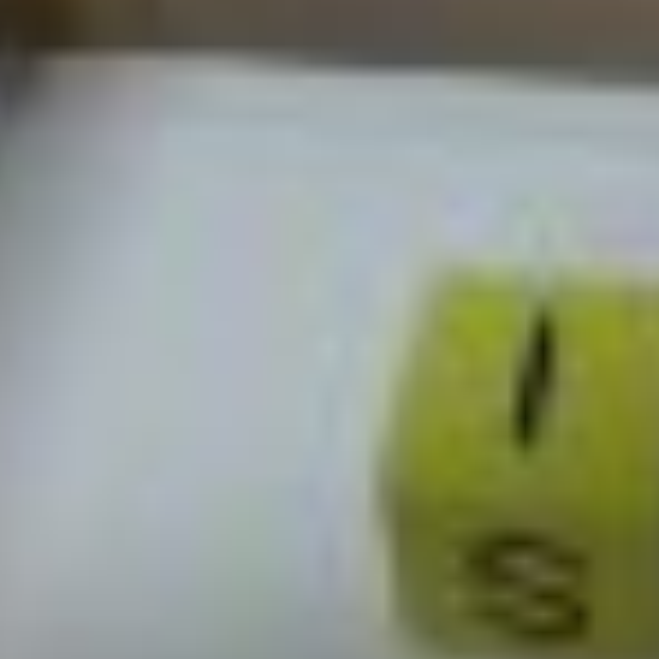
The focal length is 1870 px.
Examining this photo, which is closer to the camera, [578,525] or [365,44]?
[578,525]

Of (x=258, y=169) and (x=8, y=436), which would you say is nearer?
(x=8, y=436)

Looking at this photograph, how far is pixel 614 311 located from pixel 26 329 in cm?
9.9

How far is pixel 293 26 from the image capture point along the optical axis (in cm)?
42.3

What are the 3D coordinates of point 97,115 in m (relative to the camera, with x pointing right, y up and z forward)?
(-0.039, 0.036, 0.315)

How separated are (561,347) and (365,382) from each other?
0.052 metres

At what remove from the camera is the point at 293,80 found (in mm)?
314

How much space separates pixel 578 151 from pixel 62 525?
10.1cm

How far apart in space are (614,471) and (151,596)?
0.234 feet

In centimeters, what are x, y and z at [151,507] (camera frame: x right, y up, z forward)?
(-2.5, -2.5, 25.9)

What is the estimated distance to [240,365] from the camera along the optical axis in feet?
0.900

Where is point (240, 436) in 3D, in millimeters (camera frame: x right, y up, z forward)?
(-13, -15, 265)

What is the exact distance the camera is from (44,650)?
24.6 cm

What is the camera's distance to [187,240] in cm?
29.3

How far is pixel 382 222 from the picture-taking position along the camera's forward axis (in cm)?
29.0

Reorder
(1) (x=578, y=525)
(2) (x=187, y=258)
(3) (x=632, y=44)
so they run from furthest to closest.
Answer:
(3) (x=632, y=44)
(2) (x=187, y=258)
(1) (x=578, y=525)

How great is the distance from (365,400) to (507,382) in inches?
1.98

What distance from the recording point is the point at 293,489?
10.15 inches

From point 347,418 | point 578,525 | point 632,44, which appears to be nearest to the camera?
point 578,525

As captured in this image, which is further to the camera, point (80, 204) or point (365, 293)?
point (80, 204)

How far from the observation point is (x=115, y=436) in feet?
0.880

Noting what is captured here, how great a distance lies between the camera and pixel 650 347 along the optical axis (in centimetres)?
22.1

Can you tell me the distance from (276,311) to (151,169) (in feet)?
0.129
